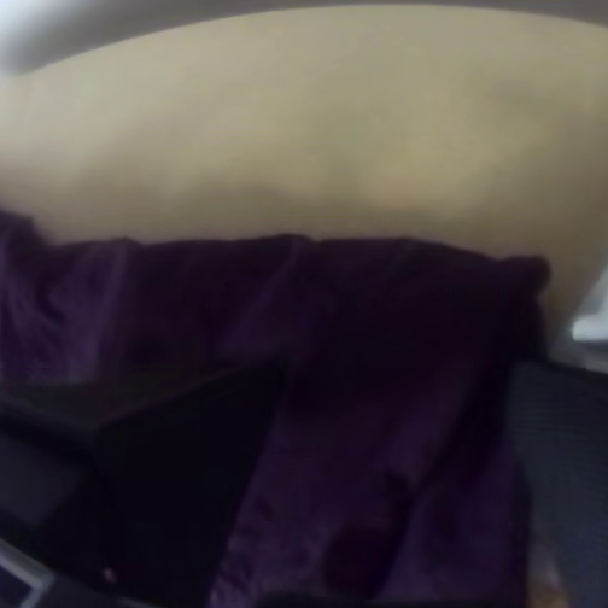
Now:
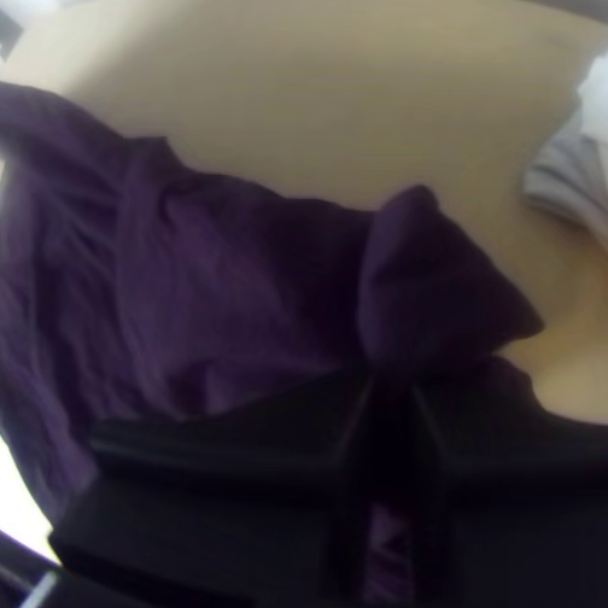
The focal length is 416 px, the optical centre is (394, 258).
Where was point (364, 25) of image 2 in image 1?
[128, 152]
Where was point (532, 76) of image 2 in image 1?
[459, 224]
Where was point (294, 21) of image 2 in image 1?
[52, 159]
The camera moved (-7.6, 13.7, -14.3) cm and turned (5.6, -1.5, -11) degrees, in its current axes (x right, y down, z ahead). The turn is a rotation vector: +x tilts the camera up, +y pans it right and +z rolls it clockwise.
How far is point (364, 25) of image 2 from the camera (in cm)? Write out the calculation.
Match in image 1: (128, 152)
Lens distortion: too large to triangulate
Depth ≈ 29.7 cm
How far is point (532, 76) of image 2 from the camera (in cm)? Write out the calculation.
Match in image 1: (459, 224)
Lens distortion: too large to triangulate
Depth ≈ 26.7 cm
